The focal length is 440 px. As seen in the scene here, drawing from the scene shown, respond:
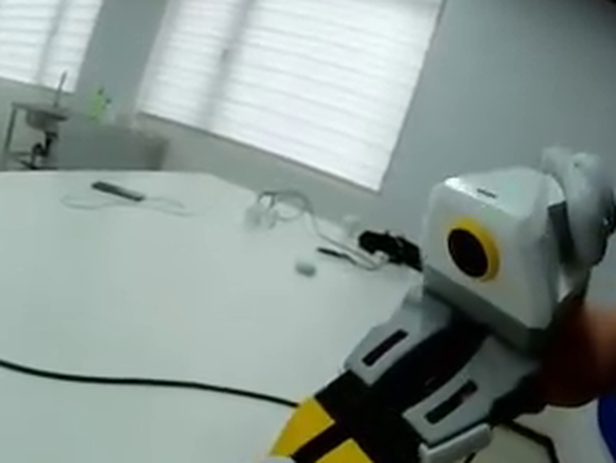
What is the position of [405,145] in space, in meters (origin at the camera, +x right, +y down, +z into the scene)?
(0.538, -0.479, 2.381)

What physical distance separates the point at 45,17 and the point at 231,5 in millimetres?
1933

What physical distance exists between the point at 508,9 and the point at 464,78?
0.534 m

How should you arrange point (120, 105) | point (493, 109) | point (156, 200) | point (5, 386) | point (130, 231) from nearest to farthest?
1. point (5, 386)
2. point (130, 231)
3. point (156, 200)
4. point (493, 109)
5. point (120, 105)

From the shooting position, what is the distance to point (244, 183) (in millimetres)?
2695

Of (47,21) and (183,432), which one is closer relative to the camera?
(183,432)

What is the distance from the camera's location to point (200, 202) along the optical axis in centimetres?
153.0

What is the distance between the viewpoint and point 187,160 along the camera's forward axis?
110.16 inches

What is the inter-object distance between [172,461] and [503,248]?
0.353 metres

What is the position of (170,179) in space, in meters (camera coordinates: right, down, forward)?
(-0.571, -0.230, 1.798)

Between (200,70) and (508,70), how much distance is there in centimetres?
189.1

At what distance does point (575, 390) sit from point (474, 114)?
229.1cm

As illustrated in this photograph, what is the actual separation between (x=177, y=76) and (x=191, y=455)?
9.325ft

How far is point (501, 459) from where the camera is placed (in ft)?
6.350

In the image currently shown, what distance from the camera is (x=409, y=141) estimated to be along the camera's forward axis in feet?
7.788

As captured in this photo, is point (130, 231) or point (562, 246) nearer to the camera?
point (562, 246)

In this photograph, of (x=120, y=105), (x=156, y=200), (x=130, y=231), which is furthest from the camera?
(x=120, y=105)

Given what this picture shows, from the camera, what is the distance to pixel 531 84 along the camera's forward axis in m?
2.122

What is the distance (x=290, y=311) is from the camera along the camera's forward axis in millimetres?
852

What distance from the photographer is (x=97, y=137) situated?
169.3 centimetres

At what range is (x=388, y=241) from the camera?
5.599ft

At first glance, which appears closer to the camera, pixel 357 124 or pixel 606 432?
pixel 606 432

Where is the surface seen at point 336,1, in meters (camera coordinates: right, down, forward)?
(0.198, -1.411, 2.448)
